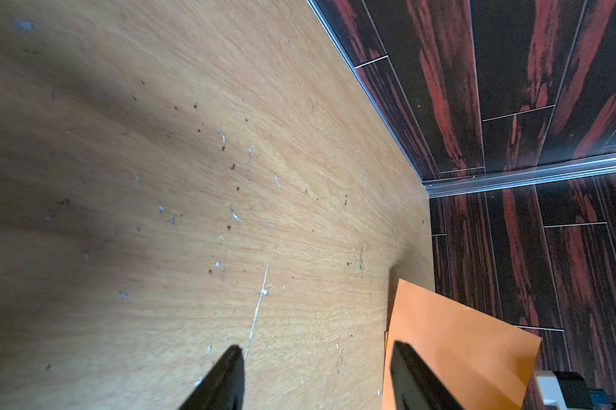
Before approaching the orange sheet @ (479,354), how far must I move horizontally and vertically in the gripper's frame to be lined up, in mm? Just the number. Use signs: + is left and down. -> (-196, 193)
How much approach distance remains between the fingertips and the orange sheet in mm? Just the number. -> 138
